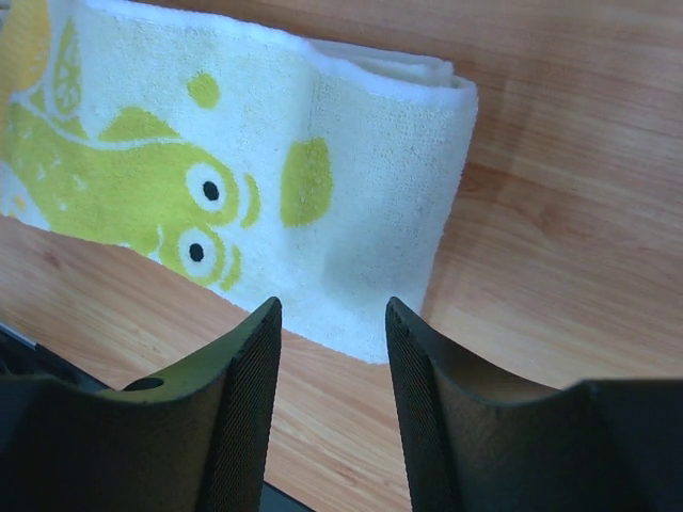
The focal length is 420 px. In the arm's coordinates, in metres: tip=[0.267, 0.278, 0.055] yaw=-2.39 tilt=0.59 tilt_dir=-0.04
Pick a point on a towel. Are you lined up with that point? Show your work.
Towel: at (264, 160)
Where the gripper would land: (355, 284)
Error right in the picture: about -0.042 m
Error up in the picture: about 0.045 m
Picture right, in the arm's axes = (cos(yaw), sin(yaw)) = (cos(-2.39), sin(-2.39)) = (-0.731, -0.683)
Picture up, in the arm's axes = (-sin(yaw), cos(yaw)) = (0.683, -0.731)
Move = error right * picture right + error up * picture up = -0.042 * (-0.731, -0.683) + 0.045 * (0.683, -0.731) = (0.061, -0.004) m
New position = tip + move = (0.267, 0.278) + (0.061, -0.004) = (0.328, 0.274) m
Length of the move = sqrt(0.061^2 + (-0.004)^2) = 0.061 m
Lined up (within 0.02 m)? 0.061 >= 0.02, so no
